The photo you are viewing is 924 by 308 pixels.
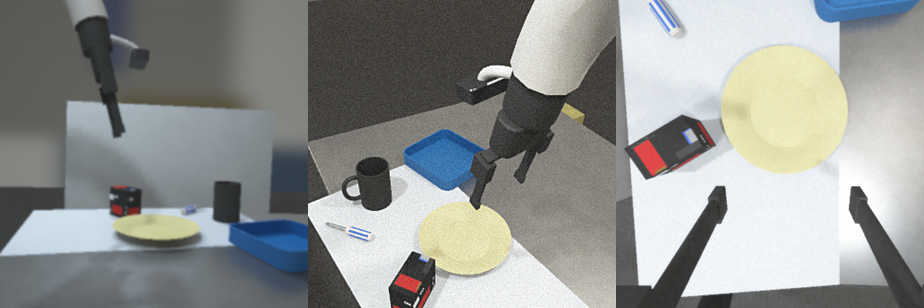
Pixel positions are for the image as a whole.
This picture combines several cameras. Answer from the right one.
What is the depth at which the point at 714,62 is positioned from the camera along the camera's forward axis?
1.194 ft

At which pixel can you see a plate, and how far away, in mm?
(784,109), 363 mm

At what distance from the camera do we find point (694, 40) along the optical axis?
363 millimetres

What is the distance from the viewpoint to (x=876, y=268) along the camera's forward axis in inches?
15.03

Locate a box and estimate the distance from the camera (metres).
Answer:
(670,147), 0.293 metres

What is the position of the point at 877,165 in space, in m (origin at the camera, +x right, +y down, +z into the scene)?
(0.184, 0.019, 0.374)

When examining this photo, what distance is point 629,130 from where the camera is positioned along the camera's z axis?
369 mm

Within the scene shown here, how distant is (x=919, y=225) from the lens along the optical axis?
37.8 centimetres

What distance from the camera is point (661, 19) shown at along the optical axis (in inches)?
13.52

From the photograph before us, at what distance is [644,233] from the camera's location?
37.6 cm

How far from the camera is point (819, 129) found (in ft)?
1.187

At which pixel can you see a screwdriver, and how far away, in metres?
(658, 8), 0.342 metres
